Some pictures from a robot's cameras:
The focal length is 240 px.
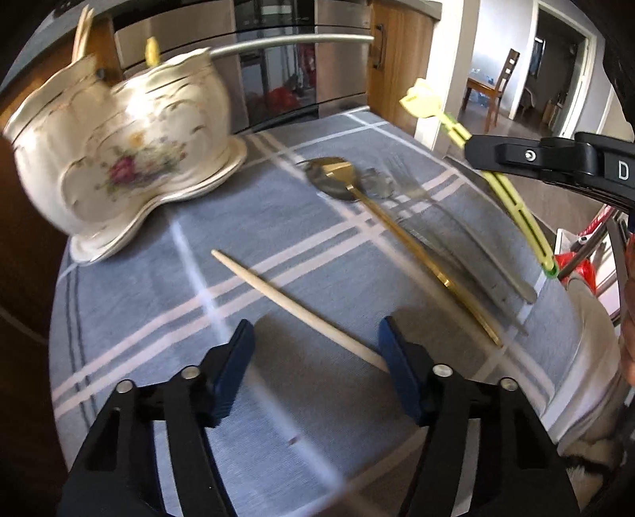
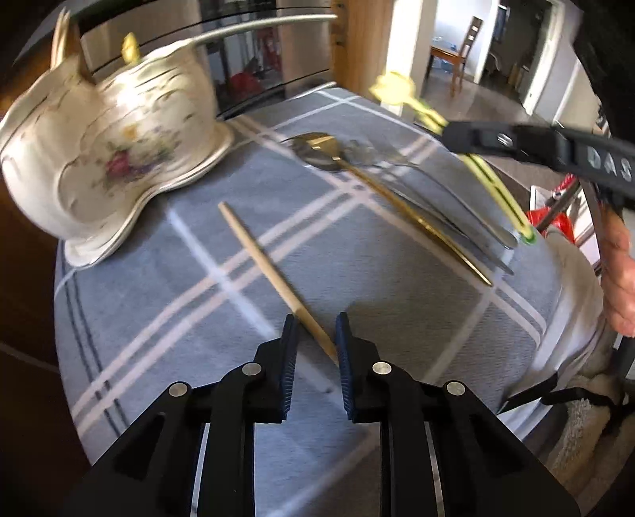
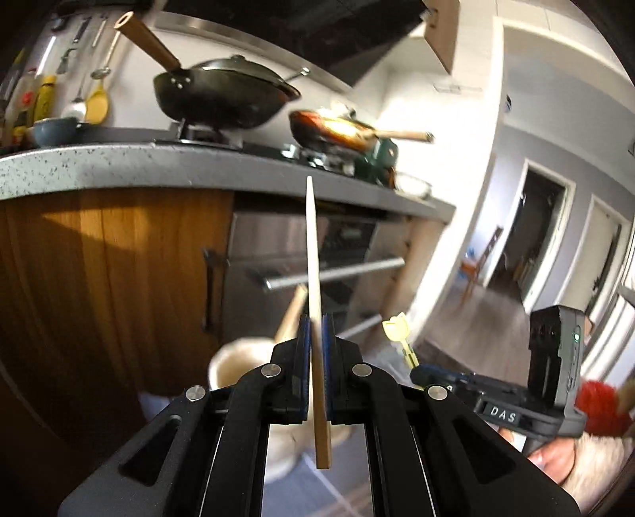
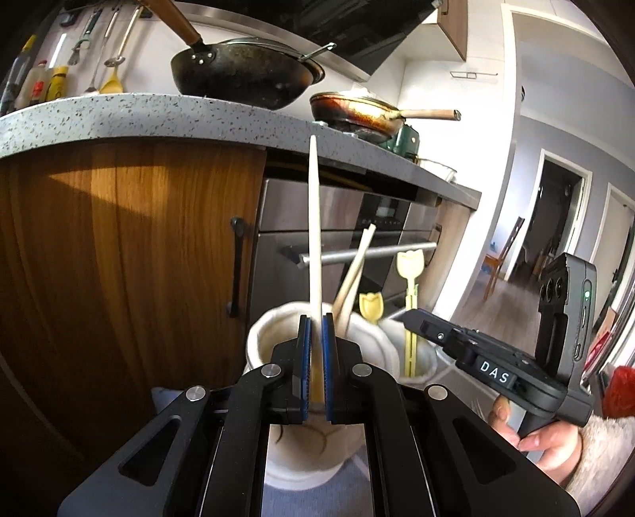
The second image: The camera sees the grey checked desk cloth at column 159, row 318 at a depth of 12.7 cm.
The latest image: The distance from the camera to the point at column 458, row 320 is 149.2 cm.
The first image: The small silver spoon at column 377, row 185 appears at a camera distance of 18.8 cm.
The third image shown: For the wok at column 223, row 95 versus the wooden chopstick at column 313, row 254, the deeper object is the wok.
